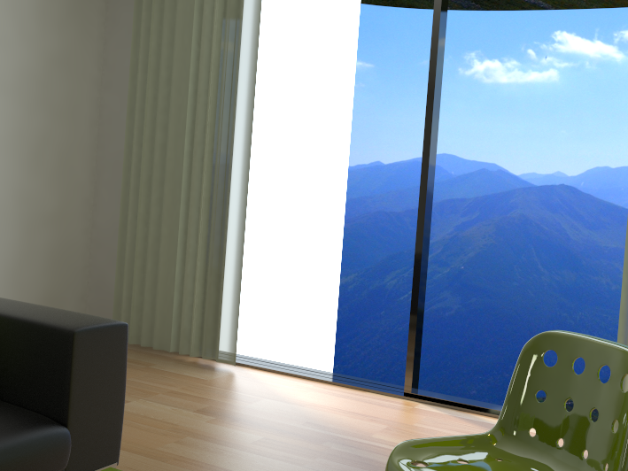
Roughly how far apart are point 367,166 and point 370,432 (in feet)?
23.1

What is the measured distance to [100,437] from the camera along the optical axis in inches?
98.9

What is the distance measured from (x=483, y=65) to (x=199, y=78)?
627 cm

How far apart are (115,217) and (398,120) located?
5.83 m

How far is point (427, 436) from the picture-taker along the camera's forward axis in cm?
369

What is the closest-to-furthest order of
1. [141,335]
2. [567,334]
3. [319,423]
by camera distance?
1. [567,334]
2. [319,423]
3. [141,335]

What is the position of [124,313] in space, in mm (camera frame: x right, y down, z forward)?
(-1244, 514, 5159)

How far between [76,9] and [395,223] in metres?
6.12

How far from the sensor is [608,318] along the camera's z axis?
9728 mm

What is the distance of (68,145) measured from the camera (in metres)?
5.23

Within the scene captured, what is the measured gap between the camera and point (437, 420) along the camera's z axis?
3.98 metres

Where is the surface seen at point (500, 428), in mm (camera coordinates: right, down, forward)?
(518, 533, 2196)

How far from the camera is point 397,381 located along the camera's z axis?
10.6 metres

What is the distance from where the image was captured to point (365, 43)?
1037 cm

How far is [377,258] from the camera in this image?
10.5 metres

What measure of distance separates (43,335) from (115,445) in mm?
448

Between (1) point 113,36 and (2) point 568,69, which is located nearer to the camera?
(1) point 113,36

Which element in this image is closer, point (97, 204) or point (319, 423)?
point (319, 423)

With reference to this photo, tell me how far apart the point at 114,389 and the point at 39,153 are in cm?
290

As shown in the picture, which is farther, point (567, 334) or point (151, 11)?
point (151, 11)

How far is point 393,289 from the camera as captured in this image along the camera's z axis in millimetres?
10563

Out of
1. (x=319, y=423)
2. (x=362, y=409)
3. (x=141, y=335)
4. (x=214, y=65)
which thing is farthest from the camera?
(x=141, y=335)

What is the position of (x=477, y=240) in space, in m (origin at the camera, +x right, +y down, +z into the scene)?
(2.15, 0.06, 10.33)
